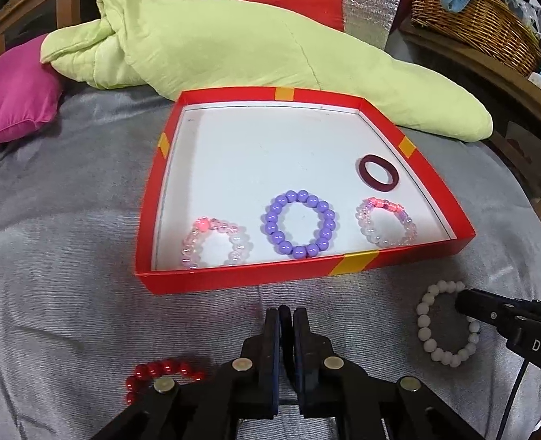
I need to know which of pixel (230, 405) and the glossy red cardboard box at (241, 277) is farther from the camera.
The glossy red cardboard box at (241, 277).
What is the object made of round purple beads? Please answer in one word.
Bracelet
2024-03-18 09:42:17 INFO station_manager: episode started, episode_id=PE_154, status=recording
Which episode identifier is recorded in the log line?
PE_154
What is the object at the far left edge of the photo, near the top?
It is a pink cushion.
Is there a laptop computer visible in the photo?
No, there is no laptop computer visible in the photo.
